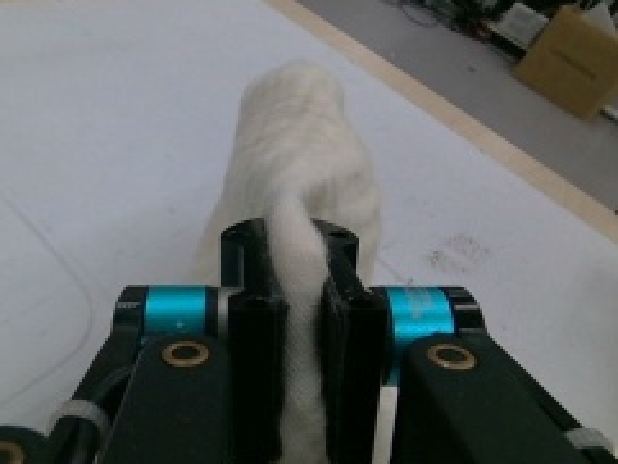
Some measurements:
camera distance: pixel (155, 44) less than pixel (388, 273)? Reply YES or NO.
NO.
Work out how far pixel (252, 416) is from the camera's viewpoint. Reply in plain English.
Relative to the camera, pixel (252, 416) sits at a depth of 0.082 metres.
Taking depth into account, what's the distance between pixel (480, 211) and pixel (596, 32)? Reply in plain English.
The vector from pixel (480, 211) to pixel (596, 32) has a length of 2.813 metres.
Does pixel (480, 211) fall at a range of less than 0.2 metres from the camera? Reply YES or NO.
NO.
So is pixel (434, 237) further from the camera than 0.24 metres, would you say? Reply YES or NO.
YES.
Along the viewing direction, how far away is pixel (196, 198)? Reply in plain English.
Along the camera's viewing axis, pixel (196, 198) is 0.264 metres out.
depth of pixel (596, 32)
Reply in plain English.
The estimated depth of pixel (596, 32) from the camera is 2.758 metres.
